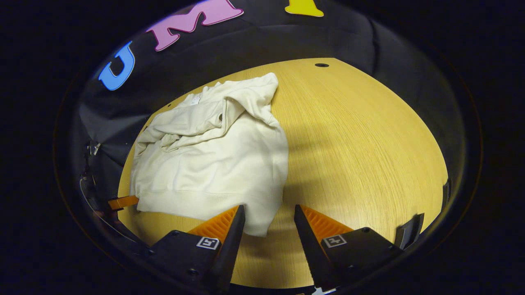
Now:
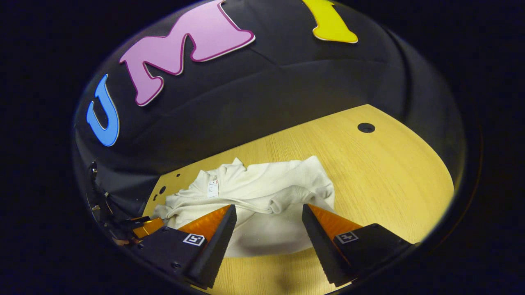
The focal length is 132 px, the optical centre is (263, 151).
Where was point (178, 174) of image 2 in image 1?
[169, 105]
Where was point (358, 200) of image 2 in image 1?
[297, 91]
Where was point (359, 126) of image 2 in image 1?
[316, 64]
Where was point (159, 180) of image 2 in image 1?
[150, 117]
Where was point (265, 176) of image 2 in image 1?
[237, 85]
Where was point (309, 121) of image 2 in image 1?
[278, 62]
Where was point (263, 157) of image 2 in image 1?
[239, 80]
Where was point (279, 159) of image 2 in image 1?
[250, 79]
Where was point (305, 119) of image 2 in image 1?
[275, 60]
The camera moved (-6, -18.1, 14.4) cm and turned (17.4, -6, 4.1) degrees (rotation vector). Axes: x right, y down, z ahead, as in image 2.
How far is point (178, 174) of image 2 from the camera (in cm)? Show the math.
Same point in image 1: (169, 105)
Lens distortion: too large to triangulate
Estimated depth ≈ 49.6 cm
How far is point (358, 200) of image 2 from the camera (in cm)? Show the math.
Same point in image 1: (297, 91)
Lens distortion: too large to triangulate
Estimated depth ≈ 17.4 cm
